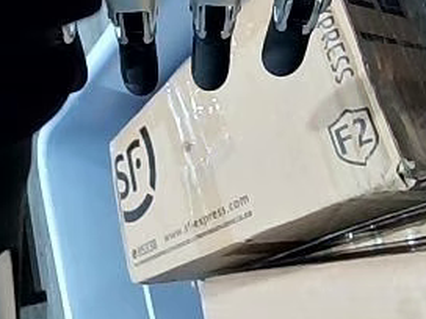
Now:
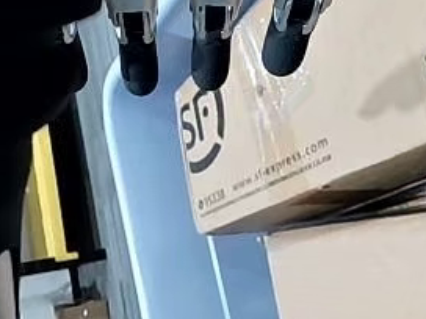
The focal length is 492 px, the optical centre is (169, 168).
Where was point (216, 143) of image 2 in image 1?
[148, 194]
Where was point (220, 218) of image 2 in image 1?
[152, 268]
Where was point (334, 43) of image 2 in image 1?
[253, 108]
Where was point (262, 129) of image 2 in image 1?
[190, 183]
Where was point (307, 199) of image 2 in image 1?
[233, 251]
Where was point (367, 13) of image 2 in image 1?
[279, 82]
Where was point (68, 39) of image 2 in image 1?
on the gripper
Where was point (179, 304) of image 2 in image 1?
out of view
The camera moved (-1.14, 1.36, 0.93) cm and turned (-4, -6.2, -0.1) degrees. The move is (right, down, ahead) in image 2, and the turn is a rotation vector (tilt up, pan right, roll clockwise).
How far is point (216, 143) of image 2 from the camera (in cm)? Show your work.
Match in image 1: (148, 194)
Lens distortion: small
Corrected for the turn = (148, 194) rotated by (4, 6.2, 0.1) degrees = (201, 160)
Disparity in y = 160 - 143 = 17 px
Pixels from centre = 160 - 168 = -8 px
Depth = (focal length * move down - pixels from centre * move ahead) / disparity = (492 * 1.36 - (-8) * 0.93) / 17 = (669.12 - (-7.44)) / 17 = 676.56 / 17 = 39.8 cm
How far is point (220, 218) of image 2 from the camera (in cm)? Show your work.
Match in image 1: (152, 268)
Lens distortion: small
Corrected for the turn = (152, 268) rotated by (4, 6.2, 0.1) degrees = (205, 233)
Disparity in x = 205 - 220 = -15 px
Pixels from centre = 205 - 169 = 36 px
Depth = (focal length * move right - pixels from centre * move ahead) / disparity = (492 * (-1.14) - 36 * 0.93) / (-15) = (-560.88 - 33.48) / (-15) = -594.36 / (-15) = 39.6 cm
